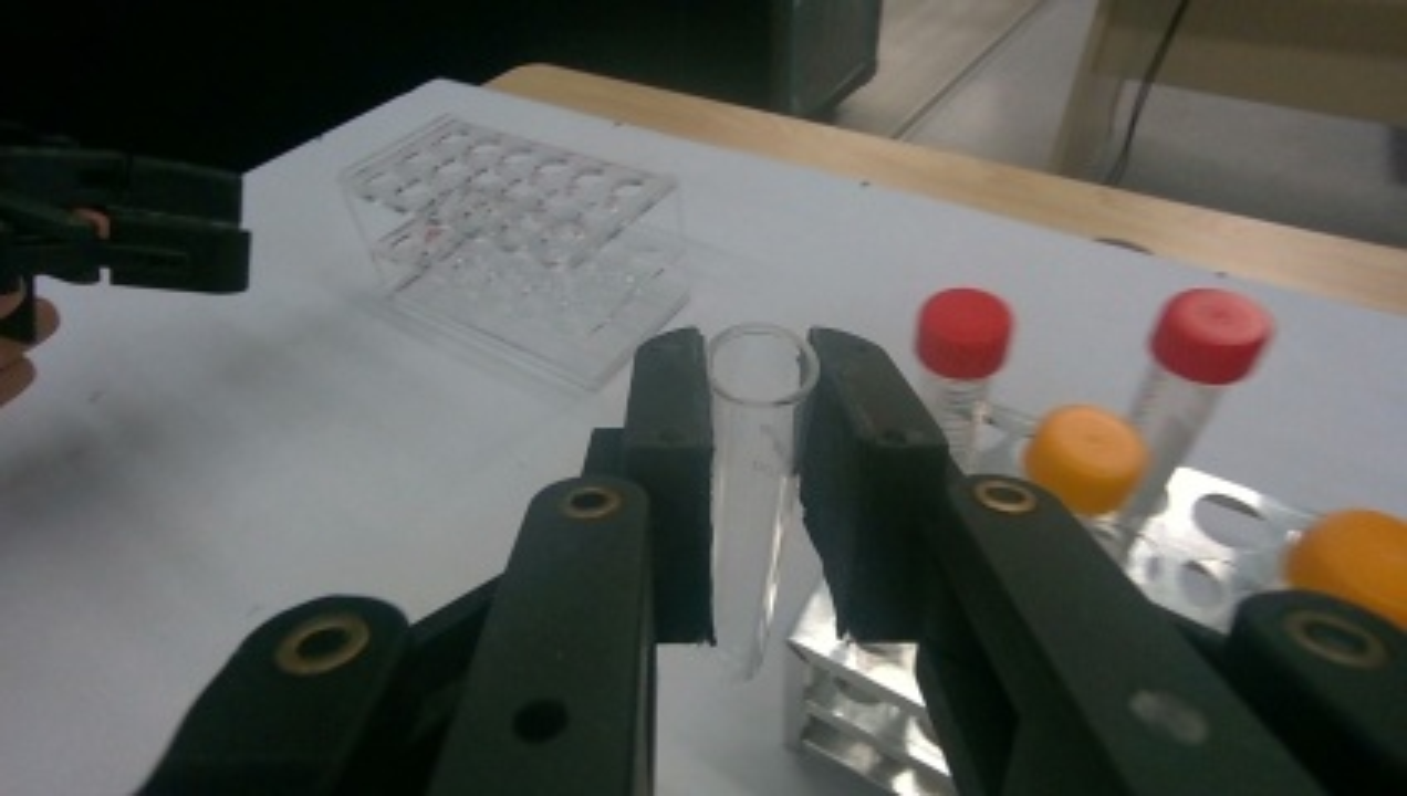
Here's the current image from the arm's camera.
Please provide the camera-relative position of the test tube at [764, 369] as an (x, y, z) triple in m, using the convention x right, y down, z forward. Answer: (0.009, -0.004, 0.103)
